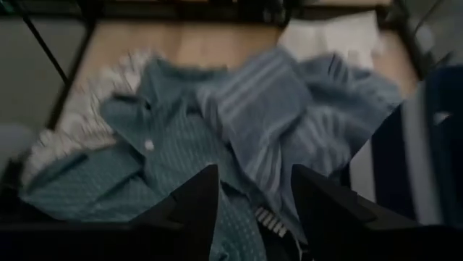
**Is the teal shirt at <145, 167> left or right of the gripper, and by how much?**
The TCP must translate sideways to align with the teal shirt at <145, 167>, by 0.126 metres left.

**Going 0.1 metres along the direction the fingers point: short of the teal shirt at <145, 167> still?**
Yes.

